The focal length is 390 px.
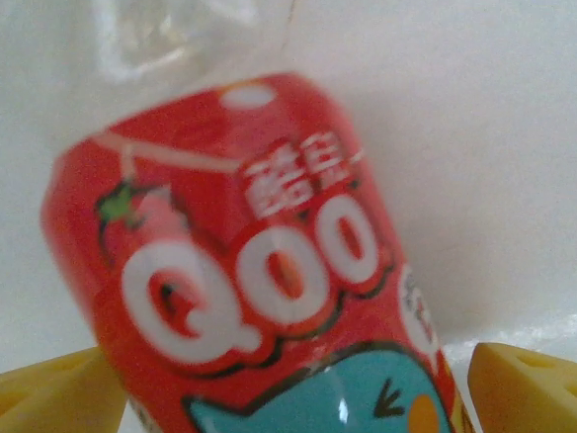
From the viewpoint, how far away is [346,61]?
3.89 inches

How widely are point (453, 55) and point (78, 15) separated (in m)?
0.098

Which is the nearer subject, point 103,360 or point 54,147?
point 103,360

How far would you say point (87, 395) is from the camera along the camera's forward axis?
3.07 inches

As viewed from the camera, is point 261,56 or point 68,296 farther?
point 68,296

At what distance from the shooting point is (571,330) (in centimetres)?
10.7

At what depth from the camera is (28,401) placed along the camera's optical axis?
0.066 meters

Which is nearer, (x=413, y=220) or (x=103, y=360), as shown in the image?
(x=103, y=360)

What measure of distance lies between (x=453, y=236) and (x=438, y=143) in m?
0.025

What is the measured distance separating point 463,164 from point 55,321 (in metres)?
0.132

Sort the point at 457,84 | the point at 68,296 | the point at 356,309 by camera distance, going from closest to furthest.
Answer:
the point at 356,309 → the point at 457,84 → the point at 68,296

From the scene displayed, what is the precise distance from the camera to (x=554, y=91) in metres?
0.095

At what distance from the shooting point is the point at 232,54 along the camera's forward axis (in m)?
0.101

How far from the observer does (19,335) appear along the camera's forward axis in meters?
0.127

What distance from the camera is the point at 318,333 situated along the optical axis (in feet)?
0.213

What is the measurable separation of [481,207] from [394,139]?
0.097 ft

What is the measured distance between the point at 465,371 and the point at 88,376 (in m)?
0.100

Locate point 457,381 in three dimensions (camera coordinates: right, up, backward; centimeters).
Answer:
(5.0, -4.9, -11.3)

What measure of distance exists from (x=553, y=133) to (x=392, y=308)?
0.066m

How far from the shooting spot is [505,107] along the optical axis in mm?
97

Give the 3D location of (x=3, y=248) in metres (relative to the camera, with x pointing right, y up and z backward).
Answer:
(-0.089, -0.010, -0.121)

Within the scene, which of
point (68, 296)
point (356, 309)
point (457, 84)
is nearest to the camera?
point (356, 309)

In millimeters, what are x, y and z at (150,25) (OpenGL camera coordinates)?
(-36, 50, -102)
